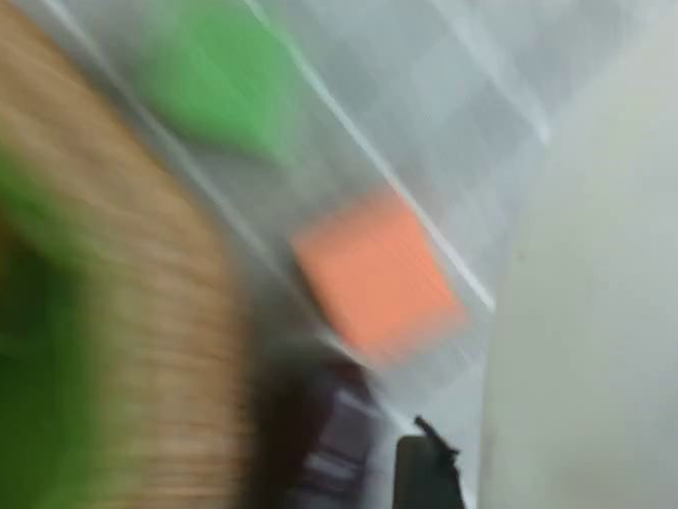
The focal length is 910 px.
The depth of pixel (418,382) is twenty-eight centimetres.
Seen from the camera, pixel (248,36) lies at a depth of twenty-four centimetres.
The distance from pixel (471,383) to pixel (269,113) is ten centimetres.
Seen from the camera, pixel (471,383) lies at a depth of twenty-eight centimetres.
